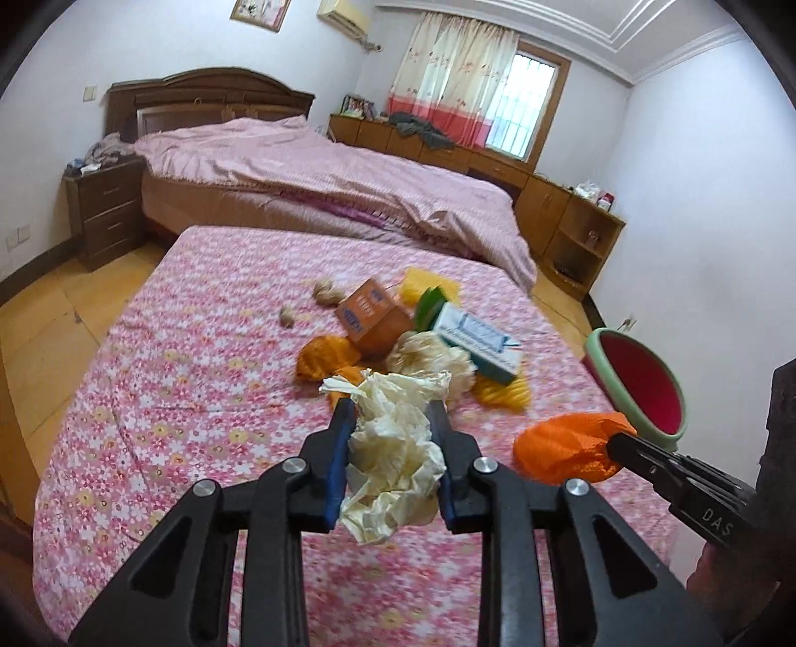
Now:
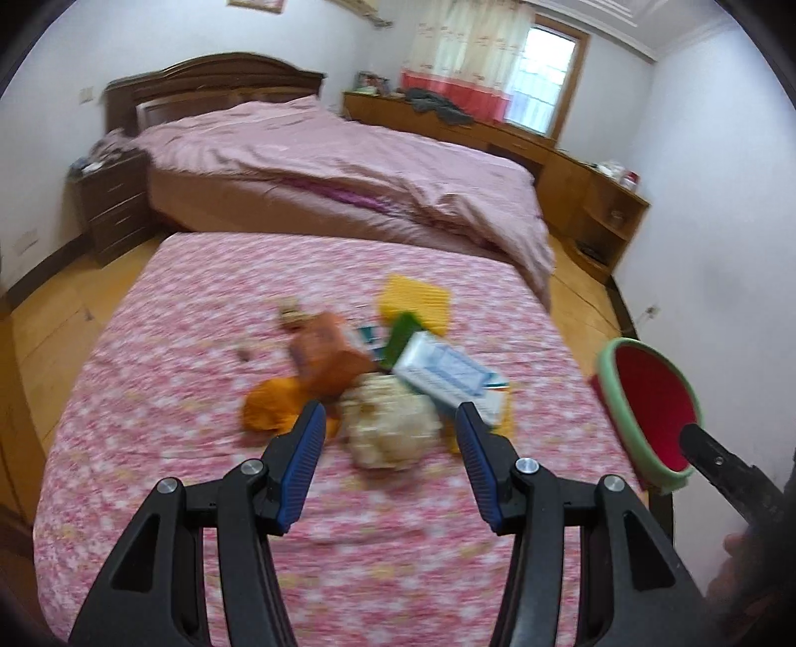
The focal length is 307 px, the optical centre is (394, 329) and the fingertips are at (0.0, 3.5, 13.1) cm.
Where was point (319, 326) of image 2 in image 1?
[364, 290]
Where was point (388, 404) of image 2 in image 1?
[432, 352]
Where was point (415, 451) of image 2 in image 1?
[459, 389]
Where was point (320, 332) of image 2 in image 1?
[367, 295]
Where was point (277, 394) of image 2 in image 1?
[332, 348]
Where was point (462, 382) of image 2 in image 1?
[486, 341]
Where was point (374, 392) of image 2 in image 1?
[420, 343]
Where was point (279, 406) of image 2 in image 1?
[333, 358]
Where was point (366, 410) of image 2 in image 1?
[414, 358]
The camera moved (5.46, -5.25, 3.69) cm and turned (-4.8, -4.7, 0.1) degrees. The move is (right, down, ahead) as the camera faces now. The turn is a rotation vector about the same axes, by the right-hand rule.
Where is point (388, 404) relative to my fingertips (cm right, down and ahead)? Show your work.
In image 1: (432, 352)
Lens distortion: small
Corrected for the turn = (432, 352) rotated by (4.8, 4.7, -0.1) degrees = (458, 326)
Parallax in y = 326 − 404 = -78 px
Pixels from centre = 326 − 329 = -3 px
Depth = (focal length × move down − pixels from centre × move ahead) / parallax = (307 × (-5.25) − (-3) × 3.69) / (-78) = (-1611.75 − (-11.07)) / (-78) = -1600.68 / (-78) = 20.5 cm
Right of the camera ≈ -0.4 cm
Down from the camera ≈ 5.2 cm
From the fingertips = (right, down, depth) − fingertips = (-0.4, 5.2, 20.5) − (0.0, 3.5, 13.1) = (-0.4, 1.7, 7.4) cm
Would closing now pinch that exact spot? no
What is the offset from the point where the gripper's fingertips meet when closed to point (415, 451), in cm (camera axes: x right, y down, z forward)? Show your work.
In image 1: (459, 389)
Lens distortion: small
Corrected for the turn = (459, 389) rotated by (4.8, 4.7, -0.1) degrees = (485, 363)
Parallax in y = 363 − 451 = -88 px
Pixels from centre = 363 − 329 = 34 px
Depth = (focal length × move down − pixels from centre × move ahead) / parallax = (307 × (-5.25) − 34 × 3.69) / (-88) = (-1611.75 − 125.46) / (-88) = -1737.21 / (-88) = 19.7 cm
Right of the camera ≈ 1.4 cm
Down from the camera ≈ 8.3 cm
From the fingertips = (right, down, depth) − fingertips = (1.4, 8.3, 19.7) − (0.0, 3.5, 13.1) = (1.4, 4.8, 6.6) cm
Would closing now pinch that exact spot? no
